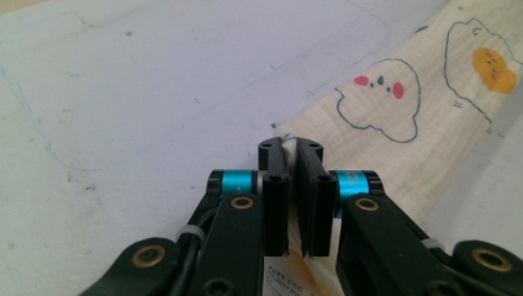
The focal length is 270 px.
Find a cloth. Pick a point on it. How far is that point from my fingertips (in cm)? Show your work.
Where the fingertips would meet: pixel (284, 165), depth ~ 11.4 cm
Cloth: pixel (399, 125), depth ~ 14.4 cm
Ahead = object depth - fingertip depth = 14.4 - 11.4 = 3.0 cm
Right of the fingertips ~ 6.4 cm
Down from the fingertips ~ -2.0 cm
Straight-line distance = sqrt(ahead**2 + right**2 + down**2) = sqrt(3.0**2 + 6.4**2 + (-2.0)**2) = 7.3 cm
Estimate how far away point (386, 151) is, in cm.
13.8
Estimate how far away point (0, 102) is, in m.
0.182
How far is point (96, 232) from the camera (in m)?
0.137
